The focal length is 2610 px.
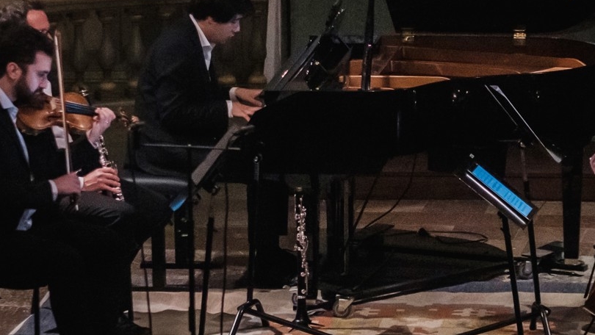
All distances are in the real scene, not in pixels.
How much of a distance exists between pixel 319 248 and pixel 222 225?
4.02 feet

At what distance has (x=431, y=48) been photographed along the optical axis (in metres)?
12.2

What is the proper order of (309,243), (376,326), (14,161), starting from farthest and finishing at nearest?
(309,243) → (376,326) → (14,161)

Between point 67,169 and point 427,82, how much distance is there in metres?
3.15

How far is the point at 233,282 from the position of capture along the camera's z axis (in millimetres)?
11136

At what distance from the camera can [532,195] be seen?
13918mm

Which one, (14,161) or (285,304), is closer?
(14,161)

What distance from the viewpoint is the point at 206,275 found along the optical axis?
831 cm

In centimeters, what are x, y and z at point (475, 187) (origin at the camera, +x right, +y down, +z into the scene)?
(54, 6, 797)

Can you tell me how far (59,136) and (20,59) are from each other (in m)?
0.71

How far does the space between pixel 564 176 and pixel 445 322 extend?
4.10 feet

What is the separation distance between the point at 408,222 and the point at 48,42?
4806mm

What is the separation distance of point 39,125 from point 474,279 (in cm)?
308

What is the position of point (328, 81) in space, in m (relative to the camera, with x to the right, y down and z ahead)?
(0.12, -0.34, 10.40)

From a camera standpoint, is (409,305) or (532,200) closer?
(409,305)

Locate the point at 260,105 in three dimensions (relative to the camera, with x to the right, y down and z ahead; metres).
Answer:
(-0.15, -0.25, 10.69)

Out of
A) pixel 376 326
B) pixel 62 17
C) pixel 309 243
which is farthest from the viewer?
pixel 62 17

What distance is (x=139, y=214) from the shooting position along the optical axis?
9.45m

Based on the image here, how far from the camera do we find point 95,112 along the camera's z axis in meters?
9.07

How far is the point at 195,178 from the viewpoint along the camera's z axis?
845 centimetres

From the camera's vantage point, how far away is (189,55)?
10.2 meters

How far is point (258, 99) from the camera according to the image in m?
10.2

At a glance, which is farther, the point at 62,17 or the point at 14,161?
the point at 62,17
